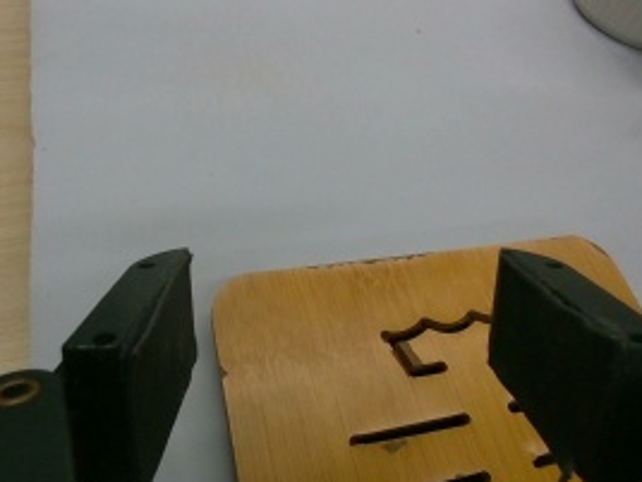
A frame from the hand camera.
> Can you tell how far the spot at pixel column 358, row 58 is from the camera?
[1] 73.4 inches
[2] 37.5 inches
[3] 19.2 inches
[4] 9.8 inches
[4] 9.8 inches
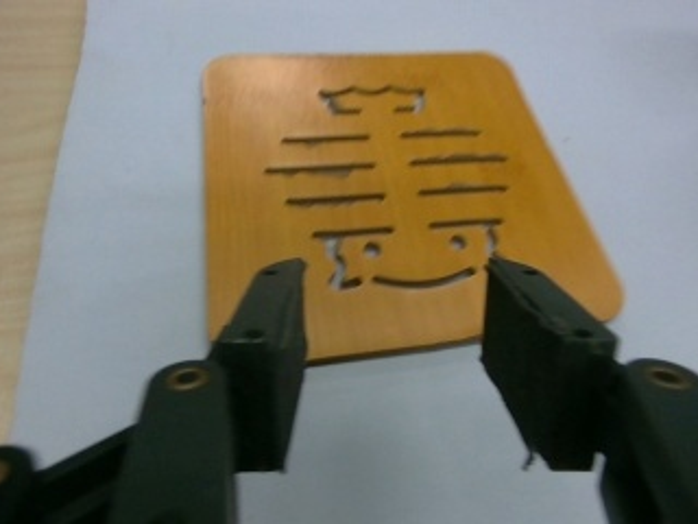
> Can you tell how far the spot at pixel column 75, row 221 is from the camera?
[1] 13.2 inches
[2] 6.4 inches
[2] 6.4 inches
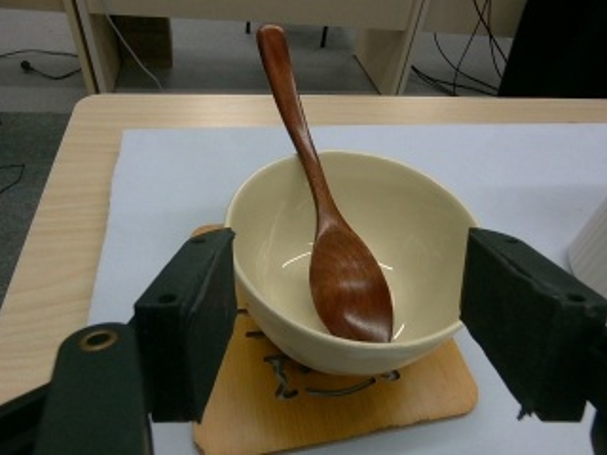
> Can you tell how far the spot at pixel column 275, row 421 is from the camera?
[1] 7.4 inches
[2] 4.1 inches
[1] 7.4 inches
